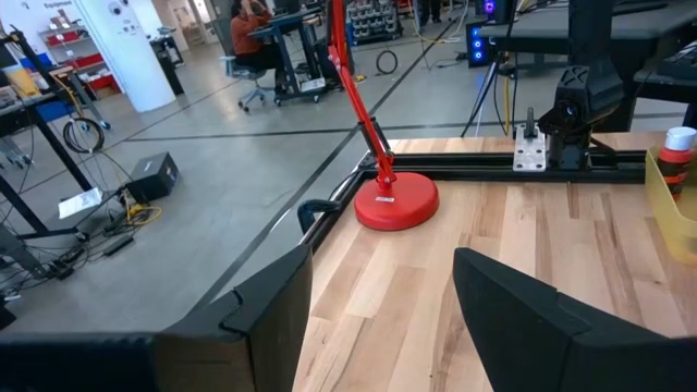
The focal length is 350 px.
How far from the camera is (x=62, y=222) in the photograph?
105.39 inches

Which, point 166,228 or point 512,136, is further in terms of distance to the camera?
point 166,228

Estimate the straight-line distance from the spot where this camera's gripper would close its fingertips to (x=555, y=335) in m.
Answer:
0.055

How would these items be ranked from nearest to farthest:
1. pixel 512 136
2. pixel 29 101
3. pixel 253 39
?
pixel 512 136
pixel 29 101
pixel 253 39

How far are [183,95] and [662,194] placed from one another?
640.0cm

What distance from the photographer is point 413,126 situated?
9.766 ft

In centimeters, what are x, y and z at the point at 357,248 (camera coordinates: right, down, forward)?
(1.0, 7.7, 55.4)

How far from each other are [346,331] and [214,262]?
178.2 cm

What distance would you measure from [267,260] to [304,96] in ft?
9.019

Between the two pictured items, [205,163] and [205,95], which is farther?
[205,95]

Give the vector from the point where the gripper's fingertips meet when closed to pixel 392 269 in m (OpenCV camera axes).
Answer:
(0.048, 0.080, 0.389)

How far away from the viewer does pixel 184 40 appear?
581.5cm

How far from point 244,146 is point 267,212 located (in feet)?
4.382

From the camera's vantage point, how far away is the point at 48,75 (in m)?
2.339

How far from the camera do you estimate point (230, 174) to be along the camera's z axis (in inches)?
117.27

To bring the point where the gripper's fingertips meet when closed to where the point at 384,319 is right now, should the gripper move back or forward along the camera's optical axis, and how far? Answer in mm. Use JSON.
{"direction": "forward", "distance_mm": 320}

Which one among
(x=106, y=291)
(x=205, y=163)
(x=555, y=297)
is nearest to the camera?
(x=555, y=297)

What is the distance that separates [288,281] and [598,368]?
0.194ft

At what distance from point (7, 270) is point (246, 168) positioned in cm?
173.5

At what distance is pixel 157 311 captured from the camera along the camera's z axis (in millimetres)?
1782

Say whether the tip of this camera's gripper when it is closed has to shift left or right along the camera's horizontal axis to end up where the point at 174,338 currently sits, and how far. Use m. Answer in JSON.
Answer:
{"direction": "left", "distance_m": 0.030}

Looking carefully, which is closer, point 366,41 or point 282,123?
point 282,123

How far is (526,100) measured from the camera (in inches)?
115.01

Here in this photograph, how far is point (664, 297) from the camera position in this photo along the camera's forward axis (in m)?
0.373

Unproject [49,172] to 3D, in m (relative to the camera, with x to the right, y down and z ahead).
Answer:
(-3.374, -0.299, 3.896)

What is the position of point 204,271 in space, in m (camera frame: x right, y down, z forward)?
(-0.826, 0.405, 1.969)

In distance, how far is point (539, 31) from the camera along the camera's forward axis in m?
0.871
